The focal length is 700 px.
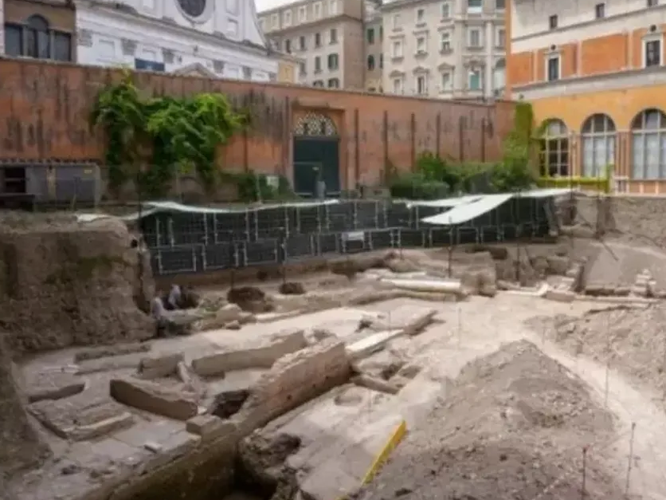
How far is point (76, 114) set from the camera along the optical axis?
76.7ft

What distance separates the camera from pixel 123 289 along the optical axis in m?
17.0

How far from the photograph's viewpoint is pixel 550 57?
31825 mm

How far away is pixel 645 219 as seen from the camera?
26571mm

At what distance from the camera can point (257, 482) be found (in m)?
11.6

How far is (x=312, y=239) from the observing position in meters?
23.0

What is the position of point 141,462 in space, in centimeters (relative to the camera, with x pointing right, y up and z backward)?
(-263, -297, -1042)

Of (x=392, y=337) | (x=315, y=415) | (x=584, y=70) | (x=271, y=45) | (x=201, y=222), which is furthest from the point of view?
(x=271, y=45)

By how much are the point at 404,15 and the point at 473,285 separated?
3757 centimetres

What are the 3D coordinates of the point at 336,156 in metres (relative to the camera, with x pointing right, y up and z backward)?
(0.19, 3.81, -28.96)

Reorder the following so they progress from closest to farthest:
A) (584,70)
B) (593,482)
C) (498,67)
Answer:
(593,482), (584,70), (498,67)

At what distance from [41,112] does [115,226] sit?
7592mm

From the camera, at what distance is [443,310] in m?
19.8

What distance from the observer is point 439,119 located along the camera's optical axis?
103 feet

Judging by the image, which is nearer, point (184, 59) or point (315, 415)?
point (315, 415)

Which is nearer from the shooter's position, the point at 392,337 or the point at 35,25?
the point at 392,337

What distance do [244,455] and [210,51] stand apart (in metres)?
28.7

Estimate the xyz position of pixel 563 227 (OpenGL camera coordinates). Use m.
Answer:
(9.74, 0.94, -28.78)

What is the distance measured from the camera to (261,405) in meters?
12.6

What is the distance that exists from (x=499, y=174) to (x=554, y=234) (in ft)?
12.9

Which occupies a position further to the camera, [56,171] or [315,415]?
[56,171]

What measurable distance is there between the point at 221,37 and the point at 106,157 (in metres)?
15.9

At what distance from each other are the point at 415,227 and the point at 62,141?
38.7 ft
